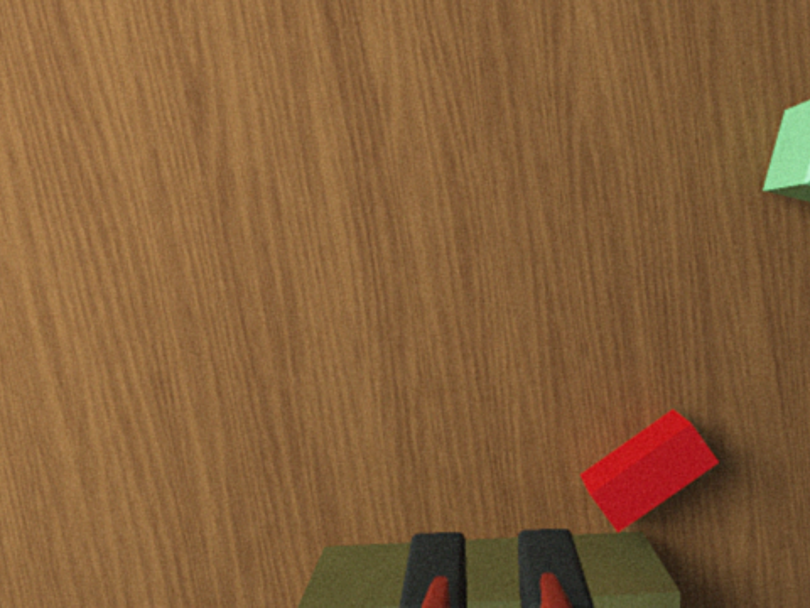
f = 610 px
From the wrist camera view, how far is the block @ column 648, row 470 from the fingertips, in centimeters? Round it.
15
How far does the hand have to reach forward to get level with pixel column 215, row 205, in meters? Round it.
0.16
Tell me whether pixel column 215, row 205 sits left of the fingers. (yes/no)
yes
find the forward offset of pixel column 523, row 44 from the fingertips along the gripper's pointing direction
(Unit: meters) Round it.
0.16
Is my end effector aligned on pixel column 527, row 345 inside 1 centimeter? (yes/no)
no
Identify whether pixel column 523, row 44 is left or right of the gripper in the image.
right
